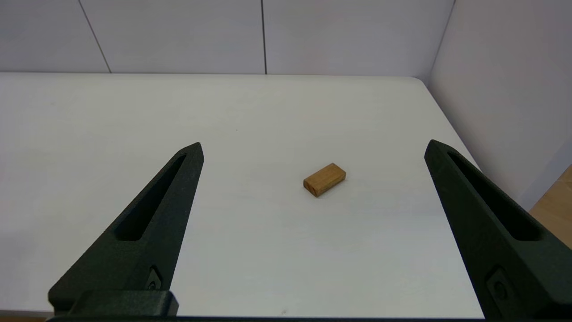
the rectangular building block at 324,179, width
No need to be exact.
3 centimetres
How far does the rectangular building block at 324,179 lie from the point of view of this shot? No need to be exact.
43 centimetres
